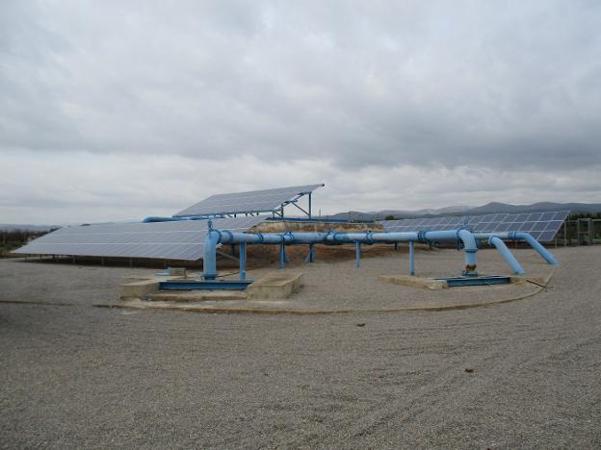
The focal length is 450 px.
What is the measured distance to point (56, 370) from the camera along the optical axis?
5.77 metres

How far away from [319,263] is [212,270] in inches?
362

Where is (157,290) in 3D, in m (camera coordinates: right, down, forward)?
(-3.85, 1.78, 12.12)

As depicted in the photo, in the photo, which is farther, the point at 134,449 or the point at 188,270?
the point at 188,270

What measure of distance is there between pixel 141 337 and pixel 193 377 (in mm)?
2468

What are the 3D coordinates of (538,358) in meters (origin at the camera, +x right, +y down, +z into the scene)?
(3.15, 1.76, 5.96)

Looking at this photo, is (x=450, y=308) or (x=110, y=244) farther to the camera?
(x=110, y=244)

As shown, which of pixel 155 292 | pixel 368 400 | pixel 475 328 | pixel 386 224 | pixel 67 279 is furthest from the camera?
pixel 386 224

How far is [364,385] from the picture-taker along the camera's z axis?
16.8 ft

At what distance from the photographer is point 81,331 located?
7949 millimetres

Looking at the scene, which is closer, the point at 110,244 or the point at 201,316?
the point at 201,316

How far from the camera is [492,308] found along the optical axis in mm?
9547

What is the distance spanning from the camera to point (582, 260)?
20.3 m

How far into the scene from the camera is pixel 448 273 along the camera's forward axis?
1595cm

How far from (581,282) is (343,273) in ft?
24.7

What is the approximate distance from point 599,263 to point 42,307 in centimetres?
1954

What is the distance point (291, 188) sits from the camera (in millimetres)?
29797

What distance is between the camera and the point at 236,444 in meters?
3.77

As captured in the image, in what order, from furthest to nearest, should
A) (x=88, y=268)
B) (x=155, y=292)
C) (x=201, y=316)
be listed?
(x=88, y=268), (x=155, y=292), (x=201, y=316)

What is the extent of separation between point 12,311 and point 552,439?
10.5 metres

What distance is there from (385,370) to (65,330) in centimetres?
576

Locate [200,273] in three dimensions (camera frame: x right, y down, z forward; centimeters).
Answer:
(-378, 185, 1709)

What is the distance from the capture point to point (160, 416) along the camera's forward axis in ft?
14.2
